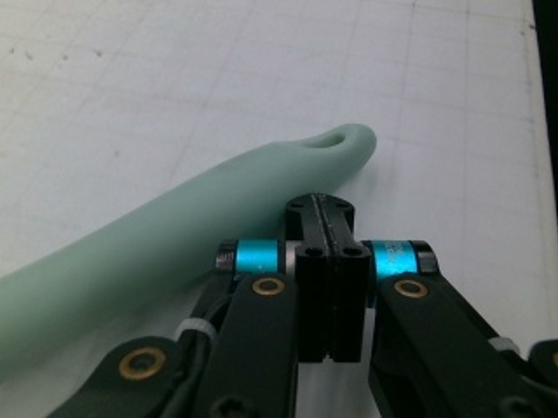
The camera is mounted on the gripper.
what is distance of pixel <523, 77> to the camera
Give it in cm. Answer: Approx. 15.0 centimeters
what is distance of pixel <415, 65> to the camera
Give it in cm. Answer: Approx. 15.4 centimeters
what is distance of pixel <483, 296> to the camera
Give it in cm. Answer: Approx. 10.8 centimeters
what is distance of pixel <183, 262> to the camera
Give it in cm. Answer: Approx. 9.0 centimeters
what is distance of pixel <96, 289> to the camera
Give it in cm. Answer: Approx. 8.6 centimeters
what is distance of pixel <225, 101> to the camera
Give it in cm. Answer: Approx. 14.7 centimeters
